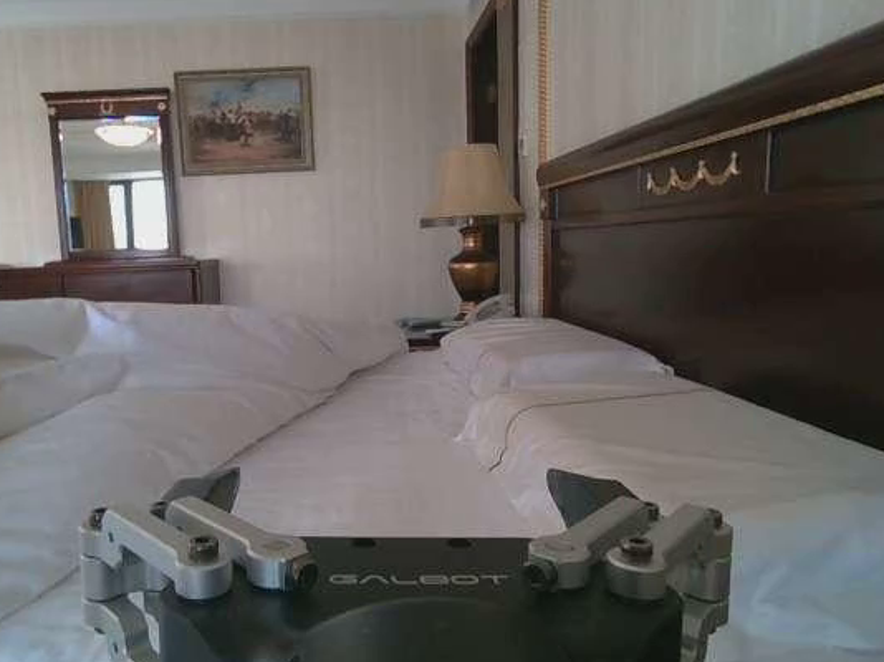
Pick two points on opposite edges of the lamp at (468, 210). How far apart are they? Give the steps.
Actual span ≈ 54.5 cm
Edge pixels: (445, 153), (497, 279)
Apparent span = √((497 - 445)² + (279 - 153)²) = 136 px
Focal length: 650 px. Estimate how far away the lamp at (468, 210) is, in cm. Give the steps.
Distance from the camera = focal length · actual span / apparent span = 650 · 54.5 / 136 = 260.5 cm
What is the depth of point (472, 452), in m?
1.11
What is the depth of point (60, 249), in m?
3.87
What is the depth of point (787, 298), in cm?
101.0
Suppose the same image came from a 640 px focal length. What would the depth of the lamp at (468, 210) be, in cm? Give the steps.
Distance from the camera = focal length · actual span / apparent span = 640 · 54.5 / 136 = 256.5 cm
